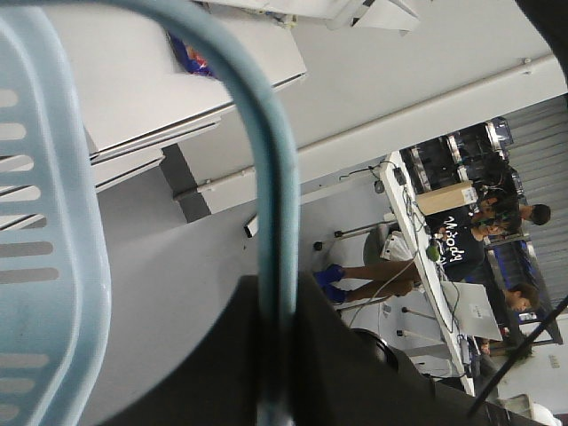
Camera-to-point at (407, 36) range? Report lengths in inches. 46.6
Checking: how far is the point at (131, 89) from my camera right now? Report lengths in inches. 21.8
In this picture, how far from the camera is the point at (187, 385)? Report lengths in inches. 2.7
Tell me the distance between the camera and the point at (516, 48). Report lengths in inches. 44.2
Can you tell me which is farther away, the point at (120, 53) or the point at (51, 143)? point at (120, 53)
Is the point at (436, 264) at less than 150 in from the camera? yes
